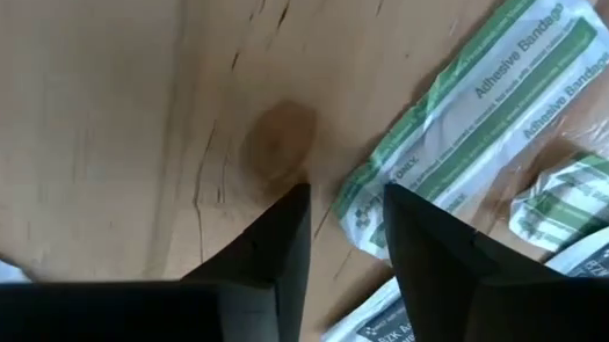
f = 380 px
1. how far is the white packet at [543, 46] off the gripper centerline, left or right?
1.7 inches right.
